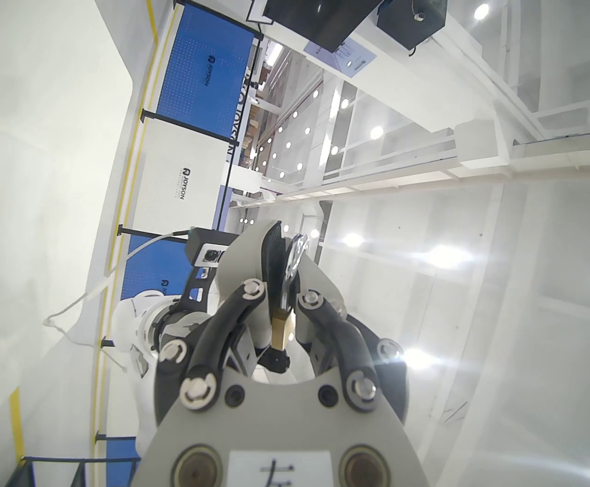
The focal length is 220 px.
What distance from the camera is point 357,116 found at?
247.38 inches

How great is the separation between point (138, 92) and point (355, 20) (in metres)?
2.320

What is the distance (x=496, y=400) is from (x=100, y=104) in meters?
5.586

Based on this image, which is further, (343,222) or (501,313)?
(343,222)

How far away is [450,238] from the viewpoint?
4.465 meters

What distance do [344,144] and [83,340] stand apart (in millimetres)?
7583

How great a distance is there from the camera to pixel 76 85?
0.290 meters

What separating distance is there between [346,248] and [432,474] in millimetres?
5213

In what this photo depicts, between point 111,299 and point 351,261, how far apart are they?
213.07 inches

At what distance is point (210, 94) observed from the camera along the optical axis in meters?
2.821

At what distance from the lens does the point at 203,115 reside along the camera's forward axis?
2854mm

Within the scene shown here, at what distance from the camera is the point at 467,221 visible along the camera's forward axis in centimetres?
428.5

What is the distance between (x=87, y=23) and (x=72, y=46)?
0.050 metres

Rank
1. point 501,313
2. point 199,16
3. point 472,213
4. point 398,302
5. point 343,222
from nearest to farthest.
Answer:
1. point 199,16
2. point 501,313
3. point 472,213
4. point 398,302
5. point 343,222

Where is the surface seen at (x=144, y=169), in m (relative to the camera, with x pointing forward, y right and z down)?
(2.777, -1.825, -0.966)

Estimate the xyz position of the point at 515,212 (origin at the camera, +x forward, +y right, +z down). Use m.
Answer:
(3.690, 4.104, -0.567)

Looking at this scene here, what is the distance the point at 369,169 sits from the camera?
606.5cm

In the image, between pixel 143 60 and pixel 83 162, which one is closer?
pixel 83 162

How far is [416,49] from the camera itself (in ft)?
9.088

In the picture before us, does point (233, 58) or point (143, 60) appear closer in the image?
point (143, 60)

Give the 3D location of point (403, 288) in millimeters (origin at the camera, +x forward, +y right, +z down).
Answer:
(5005, 2673, 1006)

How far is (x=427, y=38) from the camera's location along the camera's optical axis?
2.705 meters

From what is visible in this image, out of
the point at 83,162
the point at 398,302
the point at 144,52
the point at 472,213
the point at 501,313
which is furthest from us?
the point at 398,302
